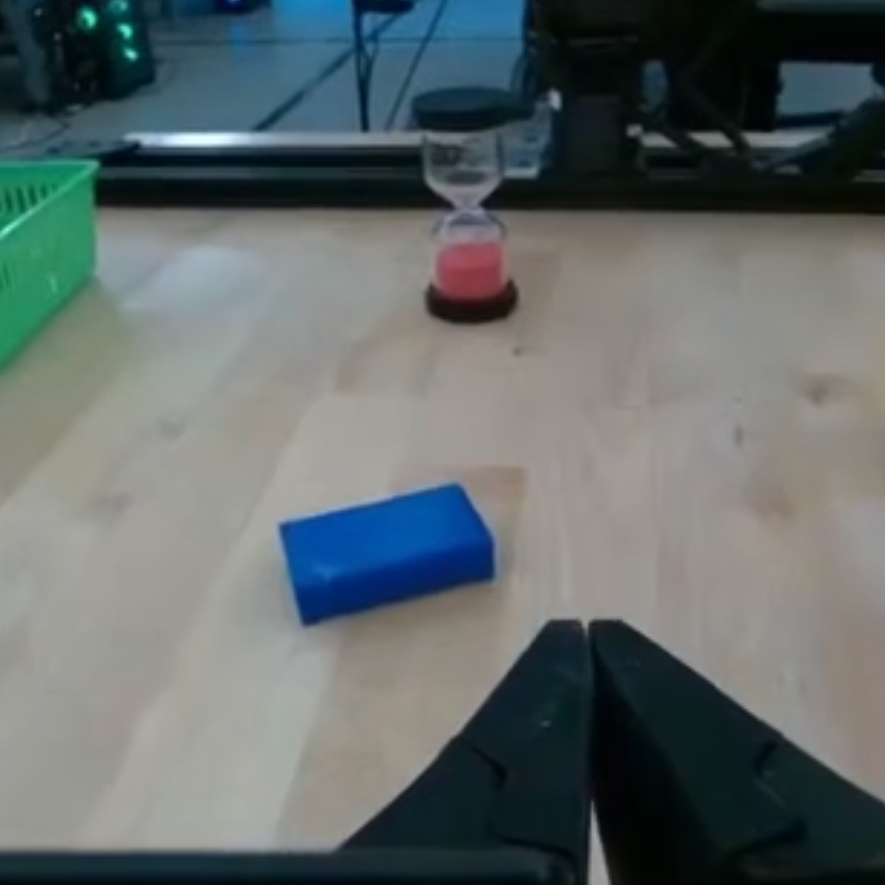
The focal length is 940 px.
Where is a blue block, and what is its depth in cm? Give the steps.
Position in the image: (399, 549)
Endpoints: (289, 575), (485, 527)
Apparent size = sqrt((485 - 289)^2 + (575 - 527)^2) = 202 px
Real size ≈ 6.1 cm
Depth = focal length * real size / apparent size = 940 * 6.1 / 202 = 28.4 cm
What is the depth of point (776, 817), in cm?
6.2
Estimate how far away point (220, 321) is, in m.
0.46
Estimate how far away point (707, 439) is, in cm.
36.0
